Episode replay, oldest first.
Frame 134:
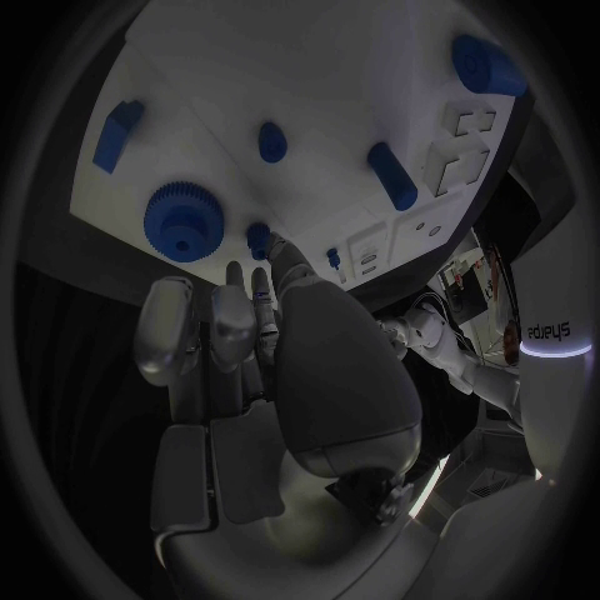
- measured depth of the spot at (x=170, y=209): 0.087 m
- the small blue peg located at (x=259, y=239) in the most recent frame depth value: 0.133 m
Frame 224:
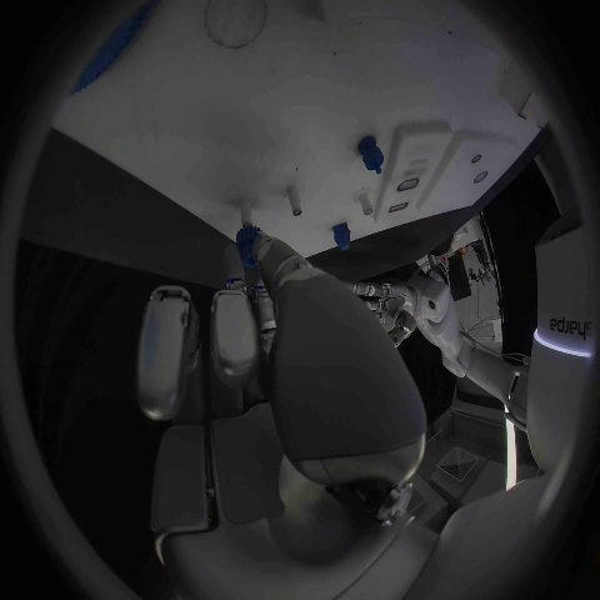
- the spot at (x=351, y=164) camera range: 0.113 m
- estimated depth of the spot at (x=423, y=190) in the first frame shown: 0.140 m
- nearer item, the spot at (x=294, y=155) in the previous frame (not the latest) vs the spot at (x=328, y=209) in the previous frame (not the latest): the spot at (x=294, y=155) in the previous frame (not the latest)
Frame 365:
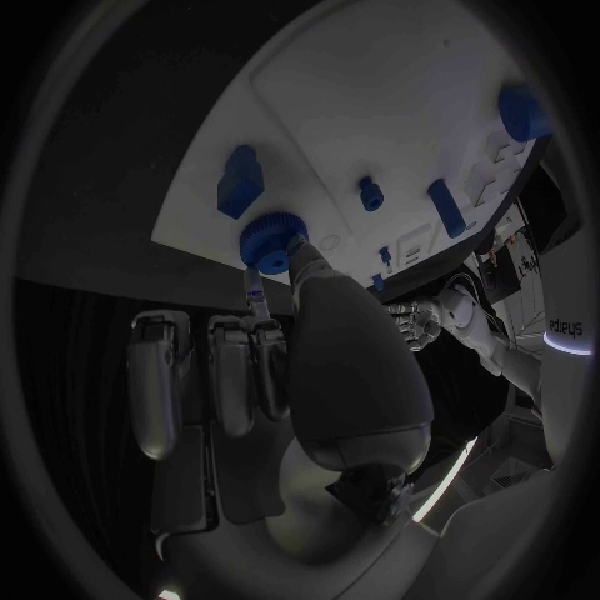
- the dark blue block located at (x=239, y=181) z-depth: 0.065 m
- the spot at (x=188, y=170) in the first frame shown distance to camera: 0.082 m
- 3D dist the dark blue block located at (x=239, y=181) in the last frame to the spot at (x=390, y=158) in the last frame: 0.085 m
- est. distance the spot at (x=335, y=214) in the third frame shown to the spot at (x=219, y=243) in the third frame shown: 0.103 m
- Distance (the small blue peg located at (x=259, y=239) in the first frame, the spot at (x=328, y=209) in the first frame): 0.060 m
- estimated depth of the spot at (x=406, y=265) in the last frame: 0.283 m
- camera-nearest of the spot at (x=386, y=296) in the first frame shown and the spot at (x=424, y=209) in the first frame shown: the spot at (x=424, y=209) in the first frame shown
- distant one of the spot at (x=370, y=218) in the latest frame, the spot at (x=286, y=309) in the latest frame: the spot at (x=286, y=309) in the latest frame
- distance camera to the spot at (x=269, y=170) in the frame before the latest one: 0.104 m
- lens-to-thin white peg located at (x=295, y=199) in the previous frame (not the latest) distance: 0.126 m
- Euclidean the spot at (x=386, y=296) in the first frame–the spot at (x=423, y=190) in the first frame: 0.415 m
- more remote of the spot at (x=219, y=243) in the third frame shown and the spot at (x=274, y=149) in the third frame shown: the spot at (x=219, y=243) in the third frame shown
